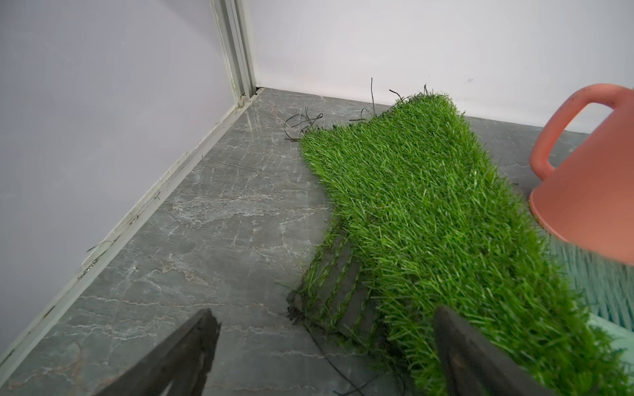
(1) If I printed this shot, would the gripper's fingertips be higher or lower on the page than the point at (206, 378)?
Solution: Higher
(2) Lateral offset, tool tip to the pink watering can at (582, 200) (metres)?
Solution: Right by 0.224 metres
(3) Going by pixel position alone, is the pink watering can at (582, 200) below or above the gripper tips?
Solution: Above
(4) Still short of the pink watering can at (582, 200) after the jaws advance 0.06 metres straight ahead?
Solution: Yes
